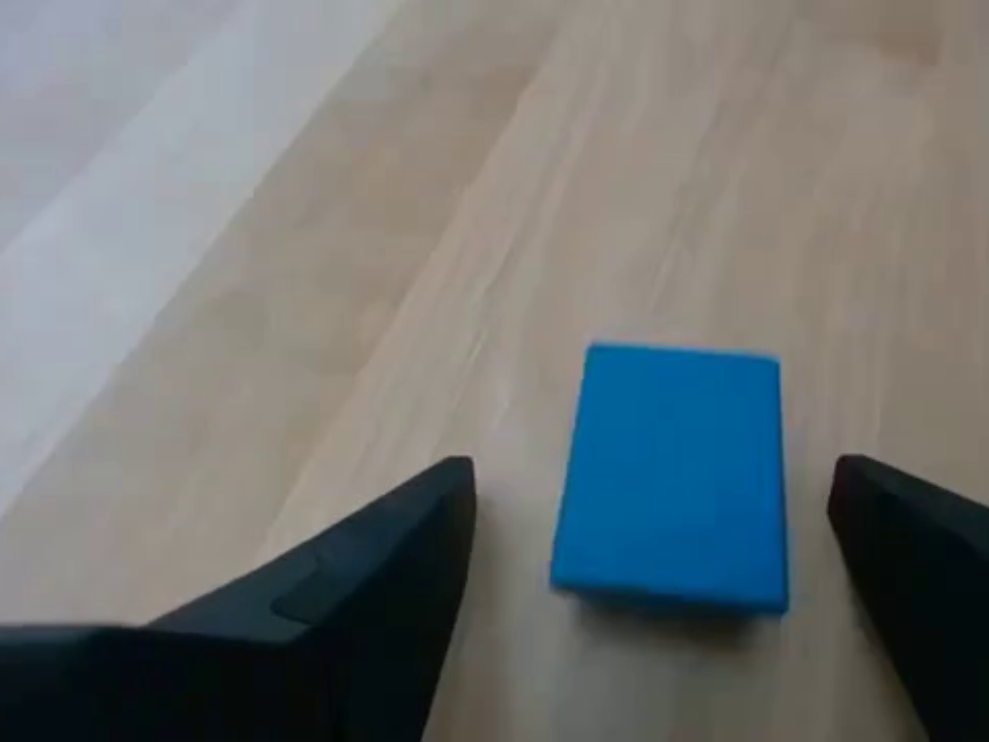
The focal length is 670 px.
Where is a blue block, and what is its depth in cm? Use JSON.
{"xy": [670, 479], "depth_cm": 8.0}
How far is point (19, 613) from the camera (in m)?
0.102
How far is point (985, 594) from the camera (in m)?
0.070
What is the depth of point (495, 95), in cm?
15.1
